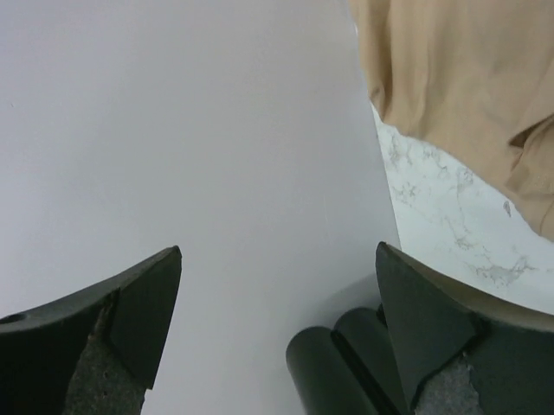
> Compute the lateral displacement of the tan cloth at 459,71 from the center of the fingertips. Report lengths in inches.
right: 5.2 in
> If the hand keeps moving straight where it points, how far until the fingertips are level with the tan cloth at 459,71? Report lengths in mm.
152 mm
